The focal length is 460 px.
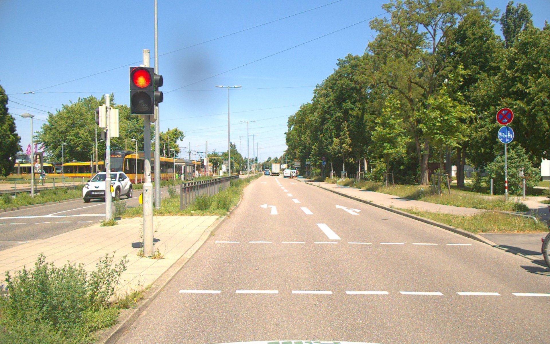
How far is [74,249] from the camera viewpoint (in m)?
8.27

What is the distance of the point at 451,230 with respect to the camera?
11992 mm

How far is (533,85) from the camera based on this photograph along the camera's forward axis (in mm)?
27590

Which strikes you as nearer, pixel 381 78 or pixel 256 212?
pixel 256 212

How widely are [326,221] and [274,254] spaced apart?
18.8 ft

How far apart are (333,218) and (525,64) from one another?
21.8 metres

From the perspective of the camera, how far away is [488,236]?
34.2ft

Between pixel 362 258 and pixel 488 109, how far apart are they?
28.1m

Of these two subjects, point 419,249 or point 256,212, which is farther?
point 256,212

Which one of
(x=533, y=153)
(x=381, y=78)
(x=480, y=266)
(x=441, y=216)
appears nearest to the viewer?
(x=480, y=266)

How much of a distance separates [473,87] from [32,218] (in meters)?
32.2

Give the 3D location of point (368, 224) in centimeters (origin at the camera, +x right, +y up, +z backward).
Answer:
(251, -150, -1305)

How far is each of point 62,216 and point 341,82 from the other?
46217mm

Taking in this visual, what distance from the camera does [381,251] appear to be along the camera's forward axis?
28.9ft

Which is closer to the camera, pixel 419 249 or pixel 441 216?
pixel 419 249

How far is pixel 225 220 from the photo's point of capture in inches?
541

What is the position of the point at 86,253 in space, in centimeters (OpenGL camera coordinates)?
(-326, -136, -781)

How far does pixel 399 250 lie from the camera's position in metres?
8.99

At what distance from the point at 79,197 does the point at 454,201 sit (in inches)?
803

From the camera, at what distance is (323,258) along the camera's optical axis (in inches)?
313

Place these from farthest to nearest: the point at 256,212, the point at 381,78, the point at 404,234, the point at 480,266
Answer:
1. the point at 381,78
2. the point at 256,212
3. the point at 404,234
4. the point at 480,266

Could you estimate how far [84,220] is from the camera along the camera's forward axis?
15088 mm

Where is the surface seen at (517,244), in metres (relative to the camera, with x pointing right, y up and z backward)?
(4.93, -1.48, -9.58)
